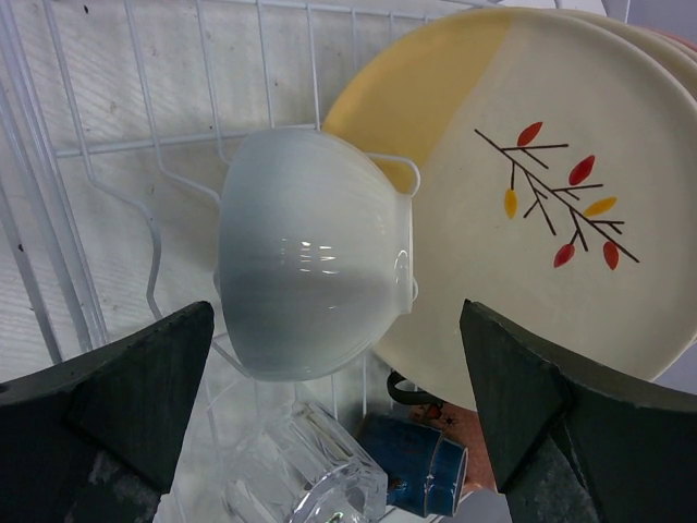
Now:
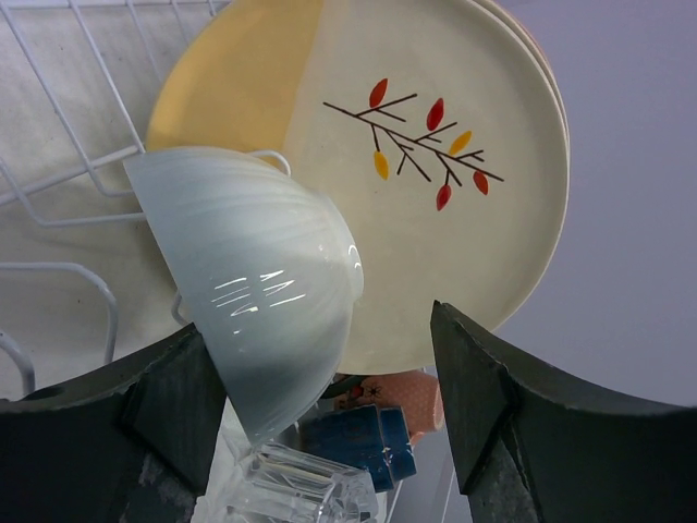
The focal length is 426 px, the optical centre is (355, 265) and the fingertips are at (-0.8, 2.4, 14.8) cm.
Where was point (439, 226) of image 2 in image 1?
[550, 283]
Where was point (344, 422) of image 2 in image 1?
[405, 431]
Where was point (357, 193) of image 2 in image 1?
[479, 222]
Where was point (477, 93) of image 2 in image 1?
[634, 161]
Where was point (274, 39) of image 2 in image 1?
[449, 64]
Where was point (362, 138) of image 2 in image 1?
[499, 172]
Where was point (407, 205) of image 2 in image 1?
[524, 251]
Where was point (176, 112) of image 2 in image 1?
[352, 106]
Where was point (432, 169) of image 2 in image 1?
[561, 224]
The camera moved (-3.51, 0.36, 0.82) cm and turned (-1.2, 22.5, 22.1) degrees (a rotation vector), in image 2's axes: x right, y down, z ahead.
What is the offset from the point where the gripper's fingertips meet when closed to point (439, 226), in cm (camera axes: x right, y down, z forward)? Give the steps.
Same point in image 1: (550, 283)
Lens distortion: small
Corrected for the turn = (550, 283) rotated by (1.2, -22.5, -22.1) degrees = (366, 235)
Disparity in x = 366 − 439 = -73 px
Pixels from centre = 366 − 355 = 11 px
Depth = (focal length × move right − pixels from centre × move ahead) / disparity = (426 × (-3.51) − 11 × 0.82) / (-73) = (-1495.26 − 9.02) / (-73) = -1504.28 / (-73) = 20.6 cm
Right of the camera = (x − centre x) × depth / focal length = (439 − 355) × 20.6 / 426 = 4.1 cm
Down from the camera = (y − centre y) × depth / focal length = (226 − 265) × 20.6 / 426 = -1.9 cm
Offset = (right, down, depth) − fingertips = (4.1, -1.9, 20.6) − (-0.8, 2.4, 14.8) = (4.9, -4.3, 5.8) cm
Between the fingers? no
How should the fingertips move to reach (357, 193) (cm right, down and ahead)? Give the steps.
Same point in image 1: (479, 222)
Lens distortion: small
Corrected for the turn = (479, 222) rotated by (1.2, -22.5, -22.1) degrees = (286, 204)
Disparity in x = 286 − 357 = -71 px
Pixels from centre = 286 − 355 = -69 px
Depth = (focal length × move right − pixels from centre × move ahead) / disparity = (426 × (-3.51) − (-69) × 0.82) / (-71) = (-1495.26 − (-56.58)) / (-71) = -1438.68 / (-71) = 20.3 cm
Right of the camera = (x − centre x) × depth / focal length = (357 − 355) × 20.3 / 426 = 0.1 cm
Down from the camera = (y − centre y) × depth / focal length = (193 − 265) × 20.3 / 426 = -3.4 cm
Offset = (right, down, depth) − fingertips = (0.1, -3.4, 20.3) − (-0.8, 2.4, 14.8) = (0.9, -5.8, 5.5) cm
Between the fingers? no
